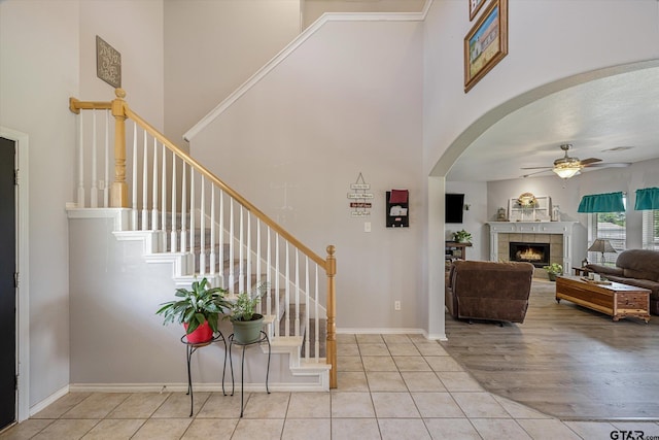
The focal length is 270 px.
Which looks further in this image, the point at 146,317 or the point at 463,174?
the point at 463,174

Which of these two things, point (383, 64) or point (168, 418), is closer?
point (168, 418)

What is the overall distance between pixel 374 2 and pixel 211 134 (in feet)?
12.1

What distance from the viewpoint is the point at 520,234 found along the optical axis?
7457 mm

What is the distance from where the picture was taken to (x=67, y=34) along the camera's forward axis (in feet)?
7.69

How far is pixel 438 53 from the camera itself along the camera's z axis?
3.09 meters

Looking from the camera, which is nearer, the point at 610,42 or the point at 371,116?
the point at 610,42

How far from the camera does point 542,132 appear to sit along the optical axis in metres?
3.82

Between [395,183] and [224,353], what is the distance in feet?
8.80

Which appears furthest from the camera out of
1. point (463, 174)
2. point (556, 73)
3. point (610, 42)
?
point (463, 174)

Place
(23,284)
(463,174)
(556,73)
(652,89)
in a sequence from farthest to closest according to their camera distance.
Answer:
1. (463,174)
2. (652,89)
3. (23,284)
4. (556,73)

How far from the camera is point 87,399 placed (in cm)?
224

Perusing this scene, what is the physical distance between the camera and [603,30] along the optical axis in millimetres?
1274

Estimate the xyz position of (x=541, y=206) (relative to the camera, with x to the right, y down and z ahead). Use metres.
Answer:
(5.59, -0.35, 7.20)

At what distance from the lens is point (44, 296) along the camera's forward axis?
84.4 inches

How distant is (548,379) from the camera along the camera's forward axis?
2533 millimetres

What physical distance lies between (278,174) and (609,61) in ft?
9.83

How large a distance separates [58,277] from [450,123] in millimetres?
3783

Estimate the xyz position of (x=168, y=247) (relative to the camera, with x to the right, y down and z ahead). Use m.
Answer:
(-1.51, 0.26, 2.55)

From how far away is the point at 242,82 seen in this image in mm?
4191

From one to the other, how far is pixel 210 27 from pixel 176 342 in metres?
4.41

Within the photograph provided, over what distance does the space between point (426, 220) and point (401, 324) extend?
1.40 metres

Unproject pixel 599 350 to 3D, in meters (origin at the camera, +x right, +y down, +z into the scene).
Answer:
(3.09, 1.49, 3.11)
